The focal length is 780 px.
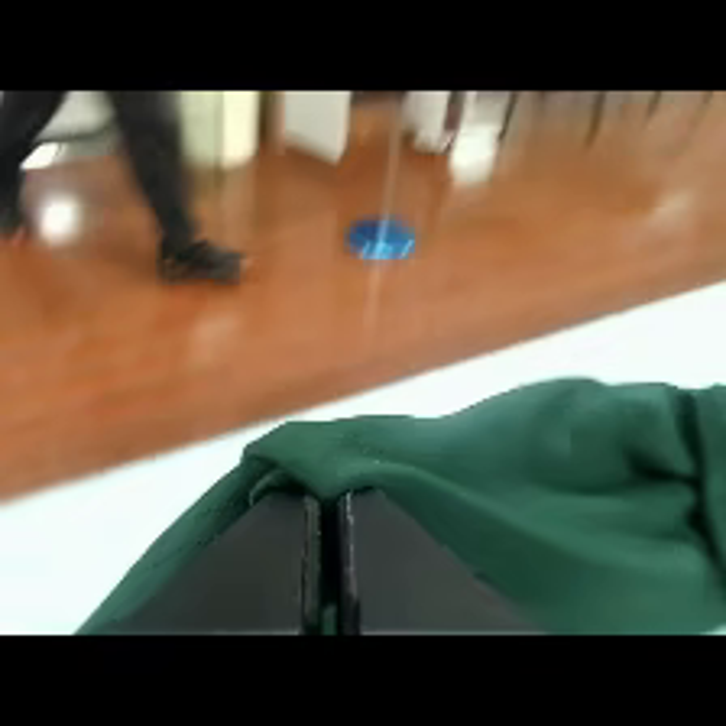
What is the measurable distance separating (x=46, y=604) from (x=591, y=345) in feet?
2.537

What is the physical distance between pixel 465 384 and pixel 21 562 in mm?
558

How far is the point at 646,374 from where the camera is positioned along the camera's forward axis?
3.461 feet

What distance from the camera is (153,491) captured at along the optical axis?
81.5 cm

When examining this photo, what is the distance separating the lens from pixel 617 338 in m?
1.111

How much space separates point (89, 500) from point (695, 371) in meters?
0.808

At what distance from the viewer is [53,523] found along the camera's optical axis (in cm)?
77.0

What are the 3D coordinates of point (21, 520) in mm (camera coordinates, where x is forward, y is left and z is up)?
(768, 313, -143)

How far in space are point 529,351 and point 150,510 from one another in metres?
0.555

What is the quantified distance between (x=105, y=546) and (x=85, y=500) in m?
0.062

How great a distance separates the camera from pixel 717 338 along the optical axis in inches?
44.76

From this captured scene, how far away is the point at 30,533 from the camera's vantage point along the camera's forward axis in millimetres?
759

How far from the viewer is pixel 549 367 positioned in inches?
41.10

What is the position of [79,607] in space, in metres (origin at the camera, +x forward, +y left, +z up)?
(0.706, 0.235, -0.211)

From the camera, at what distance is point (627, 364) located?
1066 millimetres

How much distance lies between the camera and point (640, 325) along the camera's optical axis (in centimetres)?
114.3

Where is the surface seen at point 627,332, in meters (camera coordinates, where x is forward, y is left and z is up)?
(1.126, -0.418, 0.063)

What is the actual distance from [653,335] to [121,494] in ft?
2.539
